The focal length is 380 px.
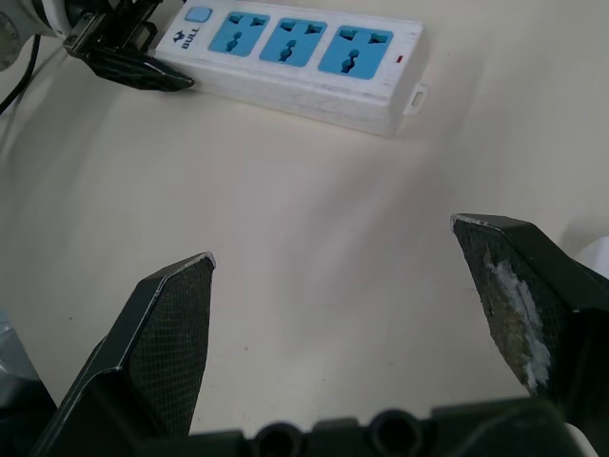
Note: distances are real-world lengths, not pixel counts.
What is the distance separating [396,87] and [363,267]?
0.092m

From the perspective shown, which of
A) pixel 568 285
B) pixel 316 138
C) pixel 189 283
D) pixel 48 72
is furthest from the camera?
pixel 48 72

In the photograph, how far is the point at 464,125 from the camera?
196 mm

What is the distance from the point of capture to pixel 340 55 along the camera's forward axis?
201 millimetres

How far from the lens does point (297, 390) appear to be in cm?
17.9

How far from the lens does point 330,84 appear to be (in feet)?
0.648

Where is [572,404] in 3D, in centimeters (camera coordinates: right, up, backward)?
(4.6, -3.0, -6.3)

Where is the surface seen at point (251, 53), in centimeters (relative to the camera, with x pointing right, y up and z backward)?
(-2.8, 10.4, -22.2)

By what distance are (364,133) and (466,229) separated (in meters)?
0.132

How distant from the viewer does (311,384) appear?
178mm

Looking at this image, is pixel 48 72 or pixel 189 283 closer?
pixel 189 283

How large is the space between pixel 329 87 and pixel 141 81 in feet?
0.462

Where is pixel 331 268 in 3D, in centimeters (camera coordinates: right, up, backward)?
(1.7, -2.1, -19.5)

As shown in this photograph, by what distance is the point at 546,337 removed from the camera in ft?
0.209

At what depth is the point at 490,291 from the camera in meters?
0.083

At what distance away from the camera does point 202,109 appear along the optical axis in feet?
0.858

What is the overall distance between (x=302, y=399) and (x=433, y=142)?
14.5 cm

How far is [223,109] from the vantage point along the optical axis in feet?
0.837

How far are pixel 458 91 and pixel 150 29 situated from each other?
22.0cm

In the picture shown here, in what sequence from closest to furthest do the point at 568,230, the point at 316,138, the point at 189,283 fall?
1. the point at 189,283
2. the point at 568,230
3. the point at 316,138

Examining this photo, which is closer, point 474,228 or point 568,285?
point 568,285

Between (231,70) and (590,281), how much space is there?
212 millimetres

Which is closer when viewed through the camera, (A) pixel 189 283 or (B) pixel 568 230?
(A) pixel 189 283
